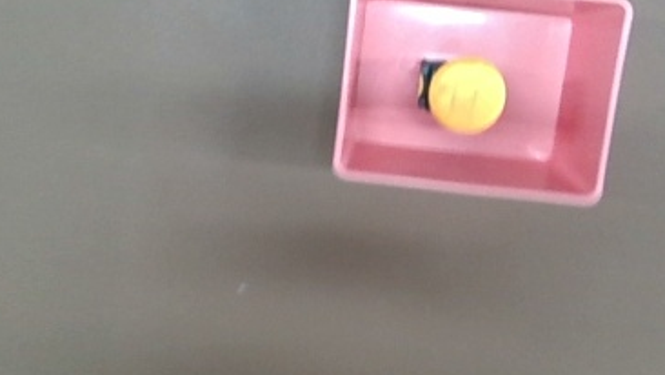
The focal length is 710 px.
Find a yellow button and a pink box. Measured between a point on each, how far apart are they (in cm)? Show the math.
Yellow button: pixel (467, 93), depth ≈ 35.6 cm
Pink box: pixel (602, 101), depth ≈ 37.4 cm
Offset across the image ≈ 7.6 cm
Depth offset = 37.4 - 35.6 = 1.8 cm
Distance = √(offset across the image² + depth offset²) = √(7.6² + 1.8²) = 7.8 cm
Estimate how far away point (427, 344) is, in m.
0.469
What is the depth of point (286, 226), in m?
0.460
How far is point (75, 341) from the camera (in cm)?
48.2
